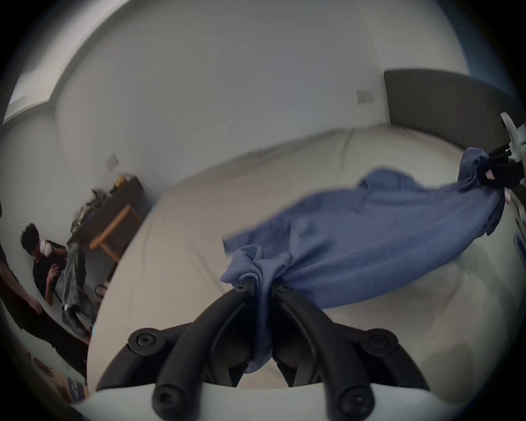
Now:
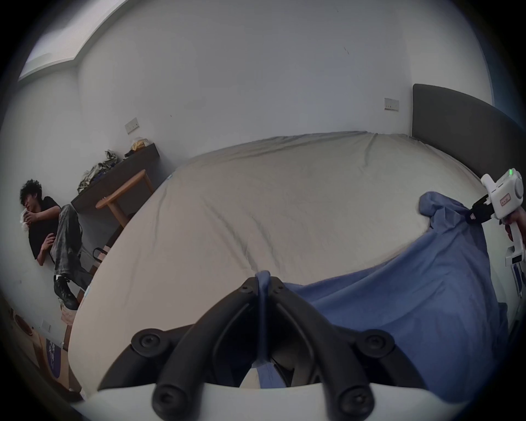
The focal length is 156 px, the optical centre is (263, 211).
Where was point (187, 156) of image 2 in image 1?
[168, 184]
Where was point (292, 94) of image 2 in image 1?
[260, 105]
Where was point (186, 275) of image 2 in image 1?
[172, 312]
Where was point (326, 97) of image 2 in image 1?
[295, 102]
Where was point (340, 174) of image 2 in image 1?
[314, 185]
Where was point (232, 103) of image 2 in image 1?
[203, 125]
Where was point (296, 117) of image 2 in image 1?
[268, 128]
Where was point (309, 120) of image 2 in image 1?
[282, 129]
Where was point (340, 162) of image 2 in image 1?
[315, 171]
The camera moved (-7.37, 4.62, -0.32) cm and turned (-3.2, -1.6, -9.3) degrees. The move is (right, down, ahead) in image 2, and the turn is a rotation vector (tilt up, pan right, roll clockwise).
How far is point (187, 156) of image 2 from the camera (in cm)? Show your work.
Same point in image 1: (168, 184)
Lens distortion: too large to triangulate
Depth by eye: about 114.3 cm
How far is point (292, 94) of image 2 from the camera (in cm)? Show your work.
Same point in image 1: (260, 105)
Lens distortion: too large to triangulate
Depth by eye: about 85.0 cm
